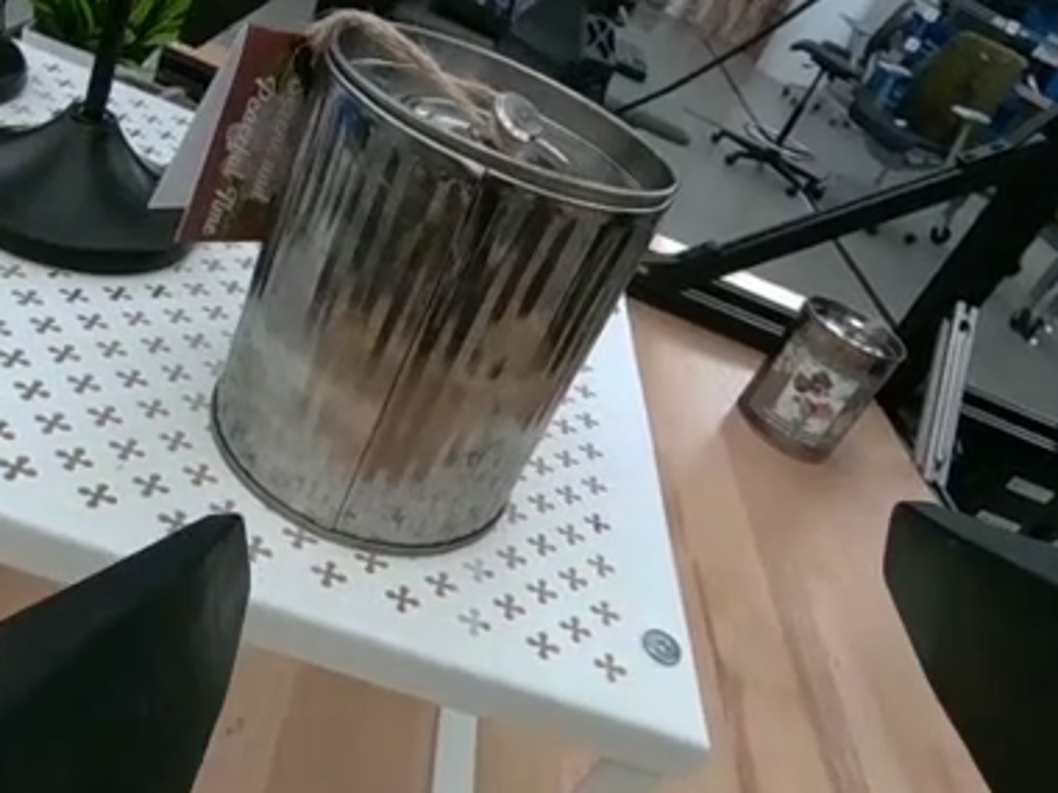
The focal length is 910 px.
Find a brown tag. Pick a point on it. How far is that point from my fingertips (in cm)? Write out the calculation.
Where the fingertips would meet: pixel (561, 540), depth ≈ 11.0 cm
Brown tag: pixel (232, 162), depth ≈ 19.0 cm
Forward = object depth - fingertip depth = 19.0 - 11.0 = 8.0 cm
Right of the fingertips ≈ -6.2 cm
Down from the fingertips ≈ -6.6 cm
Total distance = √(forward² + right² + down²) = √(8.0² + (-6.2)² + (-6.6)²) = 12.1 cm
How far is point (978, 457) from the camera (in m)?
0.809
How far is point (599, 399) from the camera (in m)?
0.292
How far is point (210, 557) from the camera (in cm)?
9.4
